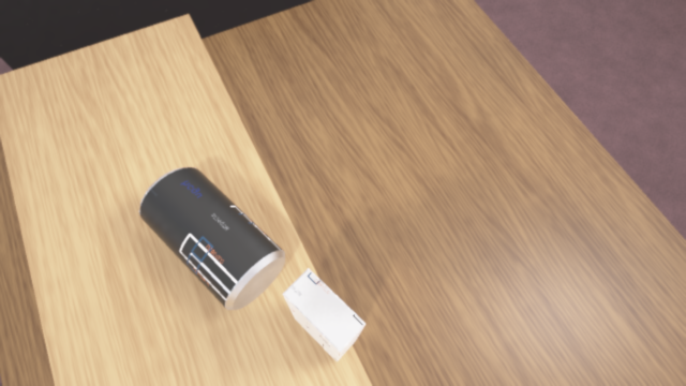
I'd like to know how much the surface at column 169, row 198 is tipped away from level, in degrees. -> 9°.
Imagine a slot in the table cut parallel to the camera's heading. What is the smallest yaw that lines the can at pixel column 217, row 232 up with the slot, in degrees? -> 51°.
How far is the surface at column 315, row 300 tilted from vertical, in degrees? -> 90°.
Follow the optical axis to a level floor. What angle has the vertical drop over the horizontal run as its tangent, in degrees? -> 65°.
